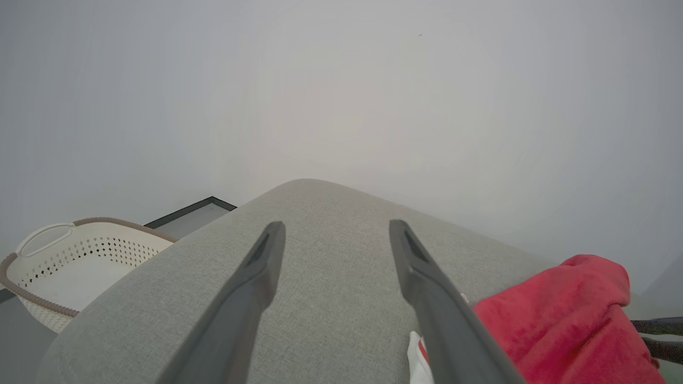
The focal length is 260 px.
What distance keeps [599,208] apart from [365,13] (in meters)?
0.726

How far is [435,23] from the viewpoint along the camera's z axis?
0.586m

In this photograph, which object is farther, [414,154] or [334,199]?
[414,154]

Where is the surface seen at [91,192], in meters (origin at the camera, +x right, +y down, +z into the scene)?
(-0.628, 0.014, 0.644)

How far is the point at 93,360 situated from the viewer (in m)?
0.197

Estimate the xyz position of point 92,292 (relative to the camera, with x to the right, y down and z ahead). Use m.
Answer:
(-0.550, 0.235, 0.561)

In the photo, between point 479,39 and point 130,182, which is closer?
point 479,39

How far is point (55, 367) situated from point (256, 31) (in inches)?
31.78

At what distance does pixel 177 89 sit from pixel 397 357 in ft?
2.874

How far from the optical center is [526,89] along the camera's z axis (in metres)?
0.569

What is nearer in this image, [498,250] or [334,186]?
[498,250]

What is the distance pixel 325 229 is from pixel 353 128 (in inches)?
16.60

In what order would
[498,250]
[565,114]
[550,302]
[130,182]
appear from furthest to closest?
[130,182], [565,114], [498,250], [550,302]

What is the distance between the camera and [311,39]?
0.698 metres

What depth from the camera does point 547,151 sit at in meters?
0.597

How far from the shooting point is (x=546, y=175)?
61.5 centimetres

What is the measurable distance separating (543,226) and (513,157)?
20.3 centimetres

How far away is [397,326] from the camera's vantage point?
0.887 ft

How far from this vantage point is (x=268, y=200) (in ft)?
1.538

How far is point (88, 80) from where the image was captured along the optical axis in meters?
0.567

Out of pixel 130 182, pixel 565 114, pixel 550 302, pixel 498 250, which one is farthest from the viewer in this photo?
pixel 130 182

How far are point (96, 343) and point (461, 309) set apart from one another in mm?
293

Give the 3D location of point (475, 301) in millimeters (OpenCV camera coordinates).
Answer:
(164, 138, 313)
